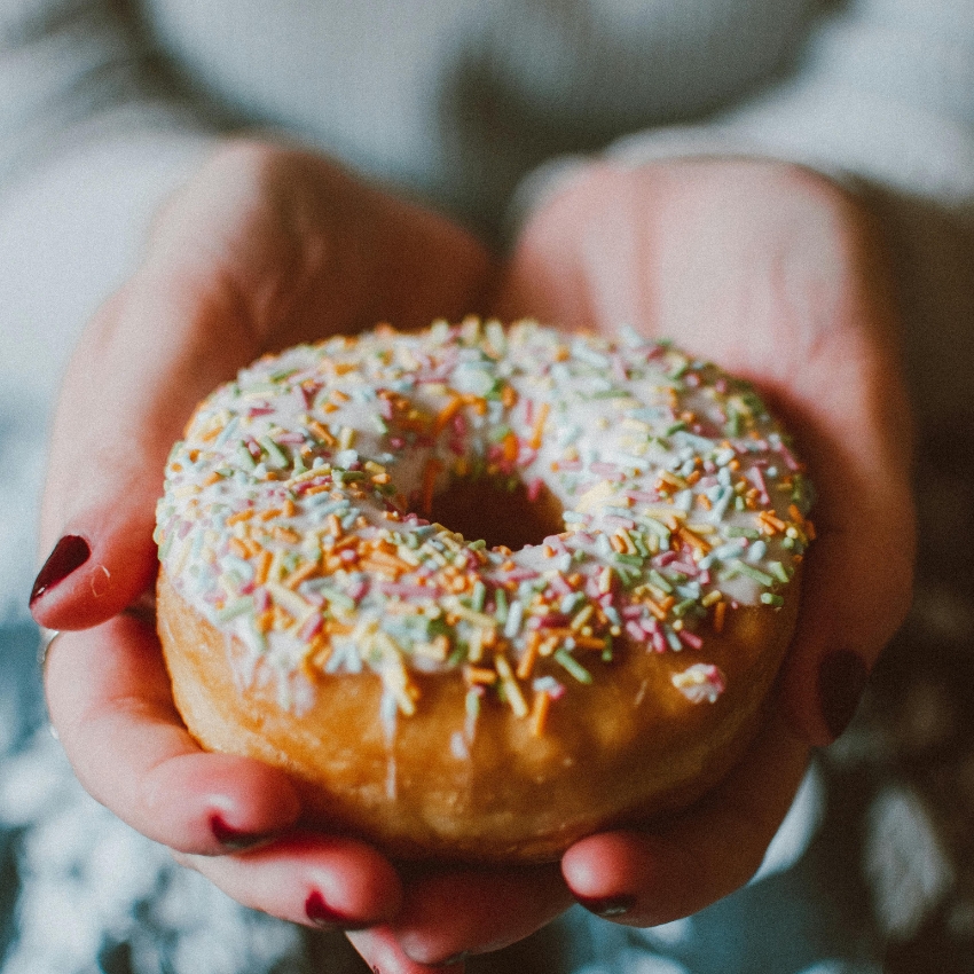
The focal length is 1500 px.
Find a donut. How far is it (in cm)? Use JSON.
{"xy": [481, 580], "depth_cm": 21.6}
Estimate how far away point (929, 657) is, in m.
0.302
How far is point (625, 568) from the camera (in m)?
0.218
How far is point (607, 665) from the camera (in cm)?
21.2
